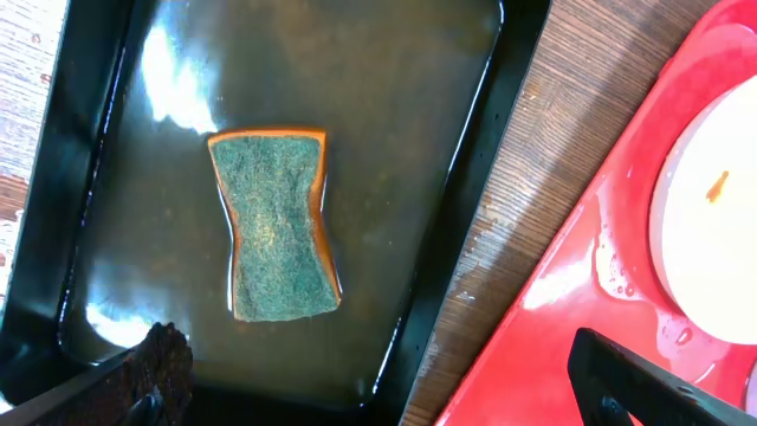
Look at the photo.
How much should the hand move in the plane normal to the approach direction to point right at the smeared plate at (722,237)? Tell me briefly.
Shift 23.5 cm right and 5.8 cm down.
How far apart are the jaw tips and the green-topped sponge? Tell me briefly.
The gap is 10.3 cm.
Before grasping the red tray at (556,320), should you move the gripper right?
yes
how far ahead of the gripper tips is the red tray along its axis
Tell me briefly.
Approx. 12.5 cm.
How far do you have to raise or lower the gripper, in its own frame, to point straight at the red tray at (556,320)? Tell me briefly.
It's 10.2 cm down.
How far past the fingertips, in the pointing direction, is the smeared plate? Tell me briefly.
The smeared plate is 15.7 cm ahead.
